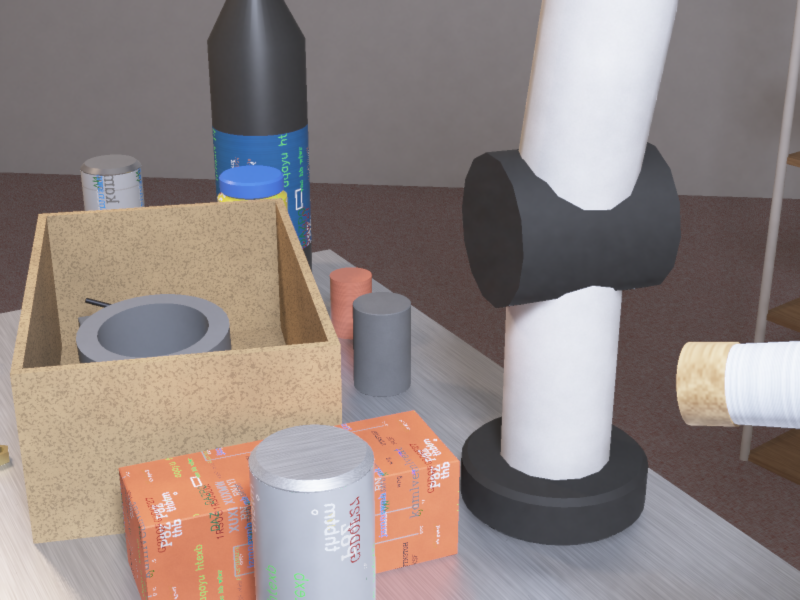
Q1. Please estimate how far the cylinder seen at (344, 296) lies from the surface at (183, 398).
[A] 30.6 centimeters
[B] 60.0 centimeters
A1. A

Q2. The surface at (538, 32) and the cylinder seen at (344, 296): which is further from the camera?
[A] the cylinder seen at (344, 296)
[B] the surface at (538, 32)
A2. A

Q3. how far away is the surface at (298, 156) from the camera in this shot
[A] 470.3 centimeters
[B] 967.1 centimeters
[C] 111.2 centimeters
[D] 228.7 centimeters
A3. C

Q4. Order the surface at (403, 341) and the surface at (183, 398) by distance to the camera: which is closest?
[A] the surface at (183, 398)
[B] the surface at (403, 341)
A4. A

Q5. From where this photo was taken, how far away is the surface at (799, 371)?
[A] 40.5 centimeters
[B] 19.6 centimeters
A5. A

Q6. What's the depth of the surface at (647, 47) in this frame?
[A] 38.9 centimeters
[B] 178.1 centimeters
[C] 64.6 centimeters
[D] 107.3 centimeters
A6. C

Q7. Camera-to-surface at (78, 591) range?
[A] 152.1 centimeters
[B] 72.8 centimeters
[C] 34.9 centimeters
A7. B

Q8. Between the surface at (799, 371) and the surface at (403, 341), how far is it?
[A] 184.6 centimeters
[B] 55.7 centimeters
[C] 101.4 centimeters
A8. B

